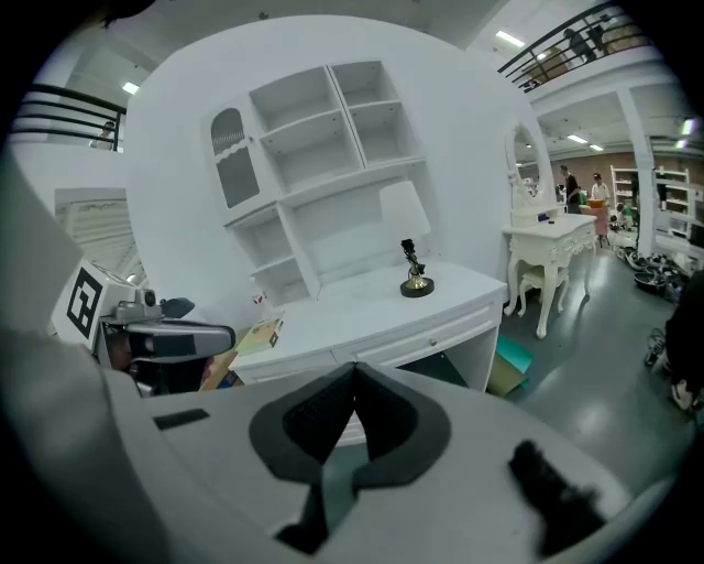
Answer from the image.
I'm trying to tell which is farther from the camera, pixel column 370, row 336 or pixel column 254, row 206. pixel column 254, row 206
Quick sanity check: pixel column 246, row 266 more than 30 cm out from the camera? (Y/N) Y
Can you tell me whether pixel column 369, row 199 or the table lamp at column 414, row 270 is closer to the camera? the table lamp at column 414, row 270
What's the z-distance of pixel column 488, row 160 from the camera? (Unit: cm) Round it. 85 cm
